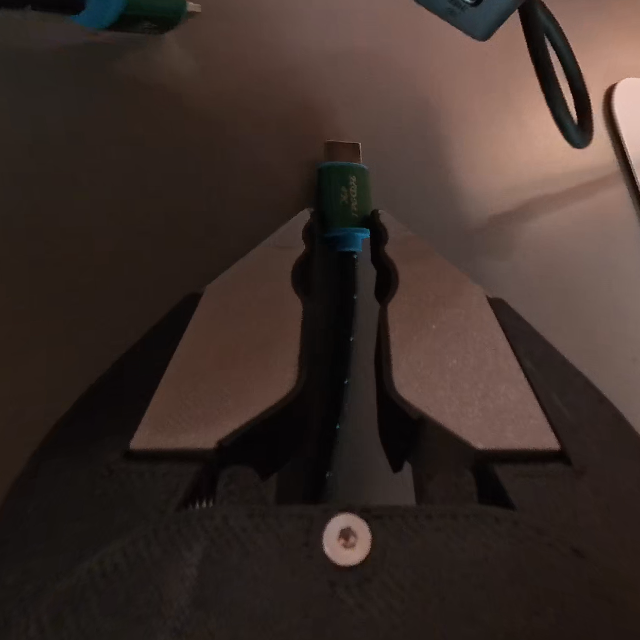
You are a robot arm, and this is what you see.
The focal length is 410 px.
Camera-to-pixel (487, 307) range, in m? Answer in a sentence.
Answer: The depth is 0.091m.
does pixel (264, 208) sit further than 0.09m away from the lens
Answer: Yes
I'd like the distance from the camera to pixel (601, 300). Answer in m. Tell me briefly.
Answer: Roughly 0.201m.
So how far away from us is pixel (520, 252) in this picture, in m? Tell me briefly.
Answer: Roughly 0.185m from the viewpoint.
